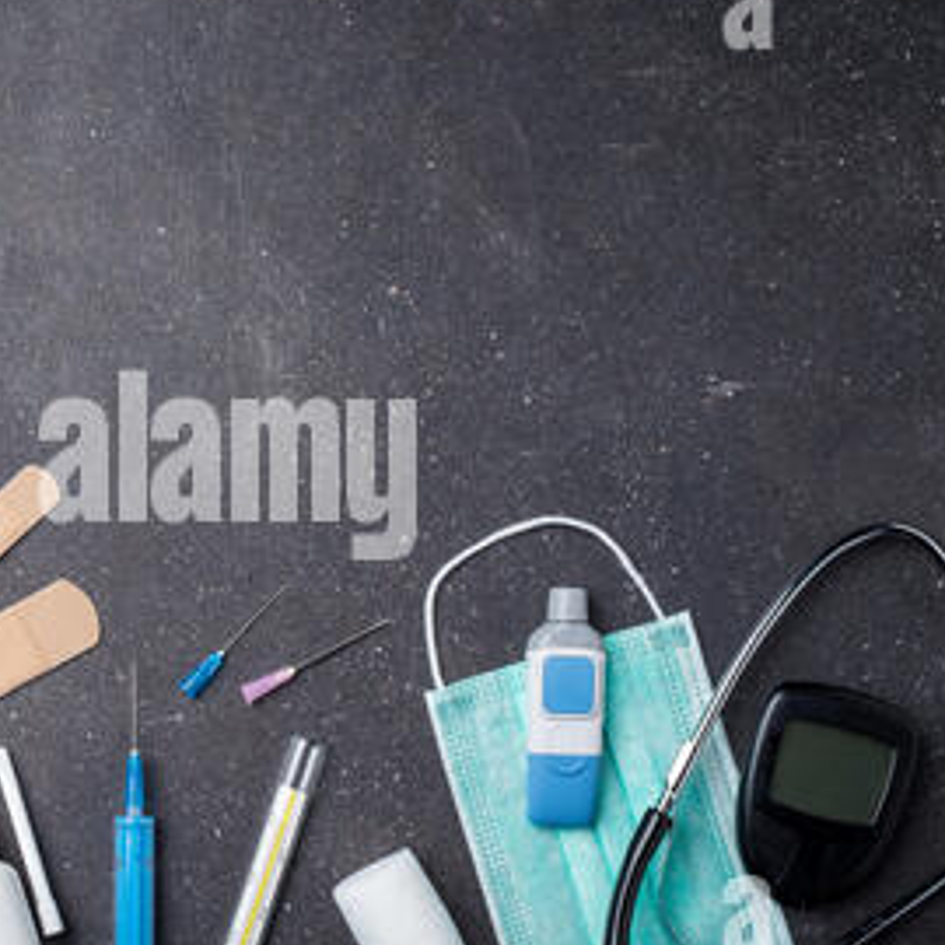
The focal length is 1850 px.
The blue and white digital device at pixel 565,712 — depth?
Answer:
64.3 centimeters
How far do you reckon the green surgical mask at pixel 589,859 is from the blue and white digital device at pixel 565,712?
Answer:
5.6 centimeters
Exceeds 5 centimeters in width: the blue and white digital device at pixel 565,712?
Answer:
no
